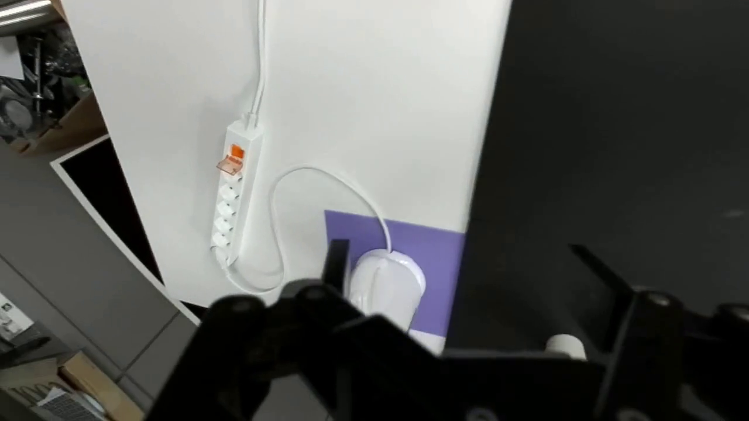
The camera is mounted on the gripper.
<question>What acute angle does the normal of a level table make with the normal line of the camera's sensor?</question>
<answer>38 deg</answer>
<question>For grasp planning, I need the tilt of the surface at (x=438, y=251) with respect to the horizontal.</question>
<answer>1 deg</answer>
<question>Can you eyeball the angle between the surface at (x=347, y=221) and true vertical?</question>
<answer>90 deg</answer>
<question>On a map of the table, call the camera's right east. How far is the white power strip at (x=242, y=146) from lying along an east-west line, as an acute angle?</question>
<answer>72 deg</answer>
